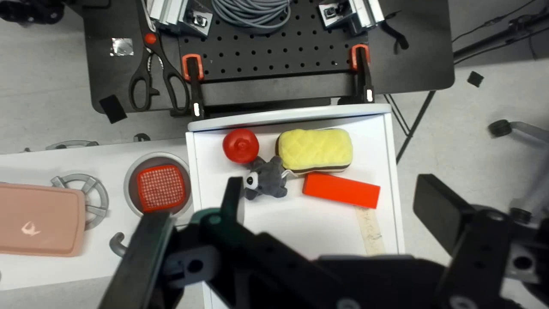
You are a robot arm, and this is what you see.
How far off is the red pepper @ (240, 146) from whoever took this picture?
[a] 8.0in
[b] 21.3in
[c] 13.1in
[c]
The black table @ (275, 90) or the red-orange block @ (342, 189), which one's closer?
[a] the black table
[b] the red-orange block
[b]
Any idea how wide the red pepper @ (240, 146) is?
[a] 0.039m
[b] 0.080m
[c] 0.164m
[a]
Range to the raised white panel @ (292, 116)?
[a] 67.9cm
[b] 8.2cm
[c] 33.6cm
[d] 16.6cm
[c]
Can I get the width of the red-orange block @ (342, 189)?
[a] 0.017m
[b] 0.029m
[b]
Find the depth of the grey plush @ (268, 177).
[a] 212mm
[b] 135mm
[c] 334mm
[c]
